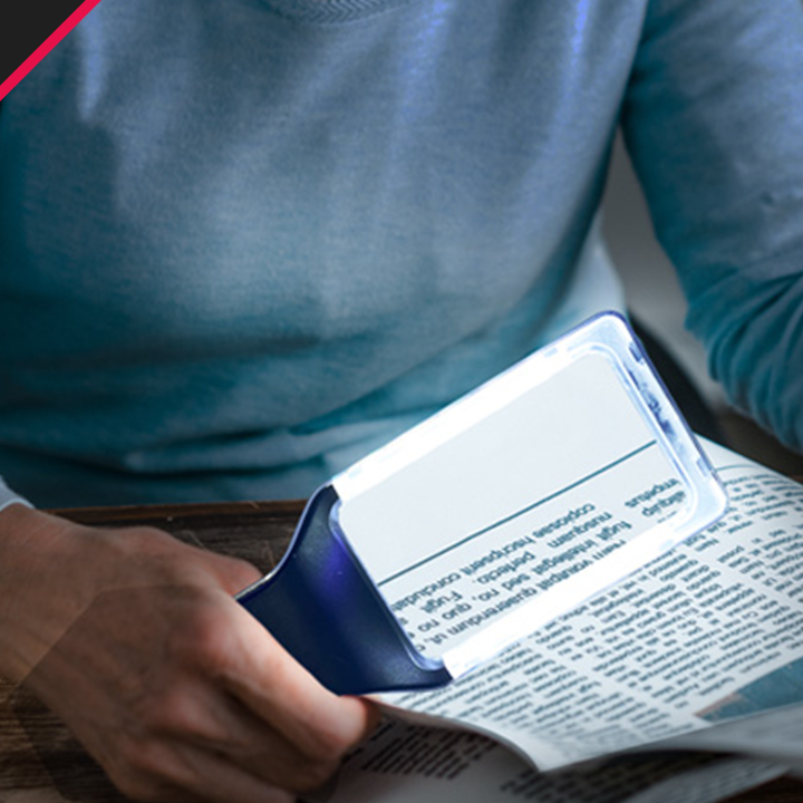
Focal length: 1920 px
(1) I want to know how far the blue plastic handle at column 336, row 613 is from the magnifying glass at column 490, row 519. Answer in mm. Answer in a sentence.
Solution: That's roughly 75 millimetres.
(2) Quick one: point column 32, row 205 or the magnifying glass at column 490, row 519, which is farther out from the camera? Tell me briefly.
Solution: Looks like point column 32, row 205.
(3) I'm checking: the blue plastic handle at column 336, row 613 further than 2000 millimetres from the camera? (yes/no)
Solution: no
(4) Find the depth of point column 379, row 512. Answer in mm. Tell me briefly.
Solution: Somewhere near 745 millimetres.
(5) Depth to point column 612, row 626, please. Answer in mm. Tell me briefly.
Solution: About 804 millimetres.
